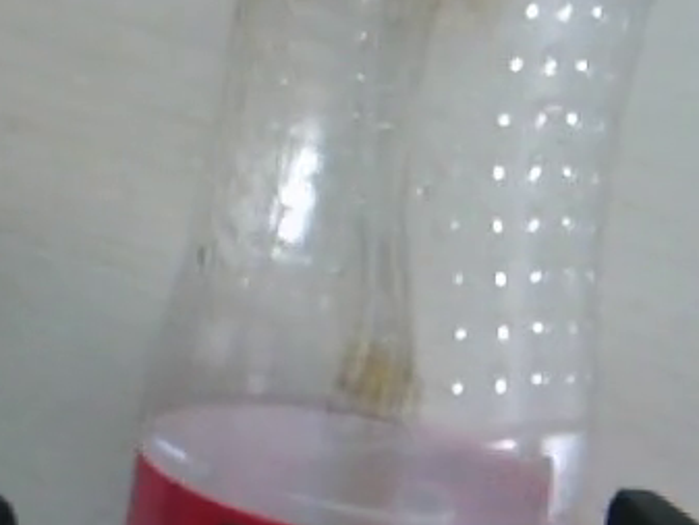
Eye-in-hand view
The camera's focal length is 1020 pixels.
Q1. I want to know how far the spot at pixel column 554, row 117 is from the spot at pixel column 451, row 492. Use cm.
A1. Somewhere around 7.2 cm.

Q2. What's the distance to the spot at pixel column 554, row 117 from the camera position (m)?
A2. Close to 0.168 m.

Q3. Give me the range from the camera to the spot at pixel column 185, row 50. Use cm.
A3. 17.6 cm, roughly.

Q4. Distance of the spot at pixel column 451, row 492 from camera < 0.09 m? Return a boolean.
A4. False

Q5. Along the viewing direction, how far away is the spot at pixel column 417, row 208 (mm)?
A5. The spot at pixel column 417, row 208 sits about 172 mm away.

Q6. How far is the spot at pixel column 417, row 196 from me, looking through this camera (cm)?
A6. 17.2 cm, roughly.

